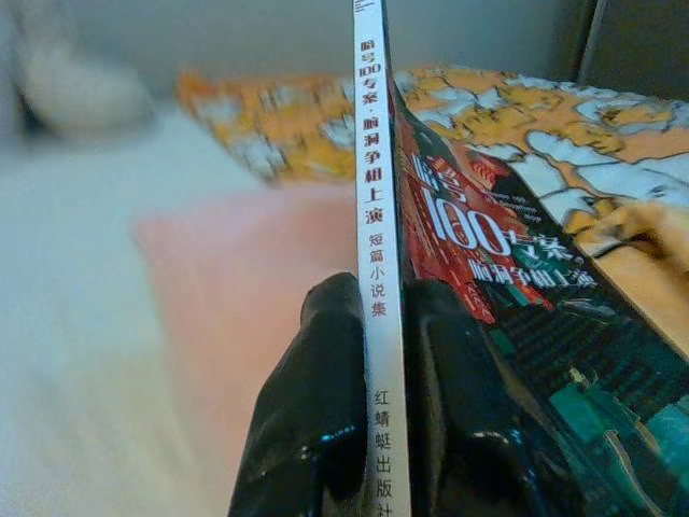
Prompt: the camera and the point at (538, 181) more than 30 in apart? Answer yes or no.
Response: no

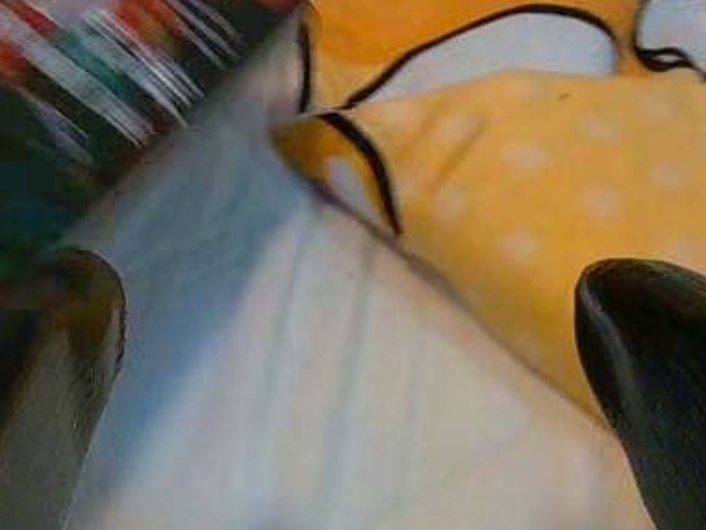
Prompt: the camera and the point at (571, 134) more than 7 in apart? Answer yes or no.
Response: yes

